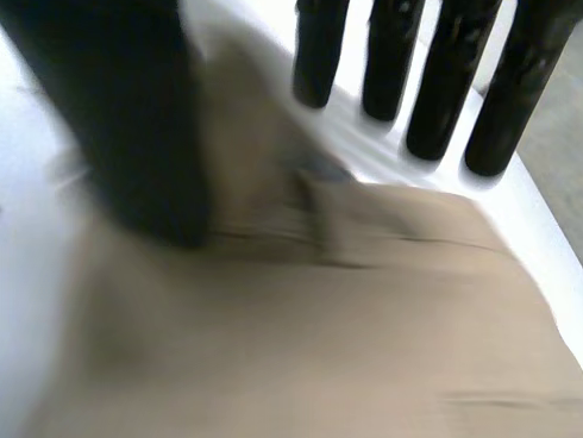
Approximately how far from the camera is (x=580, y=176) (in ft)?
2.250

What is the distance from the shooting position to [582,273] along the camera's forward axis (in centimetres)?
61.7

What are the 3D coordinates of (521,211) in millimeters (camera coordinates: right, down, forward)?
(298, -10, 590)

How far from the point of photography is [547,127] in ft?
2.475

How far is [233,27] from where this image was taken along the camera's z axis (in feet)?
1.090

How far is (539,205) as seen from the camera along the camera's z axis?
67.4cm

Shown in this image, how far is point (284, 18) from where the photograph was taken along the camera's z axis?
1.286 ft

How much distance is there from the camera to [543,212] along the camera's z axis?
2.156 feet

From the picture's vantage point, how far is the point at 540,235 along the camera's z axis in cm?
58.5

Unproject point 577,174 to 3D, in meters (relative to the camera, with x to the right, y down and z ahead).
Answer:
(0.437, -0.068, 0.689)

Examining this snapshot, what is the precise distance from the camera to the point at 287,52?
362 millimetres
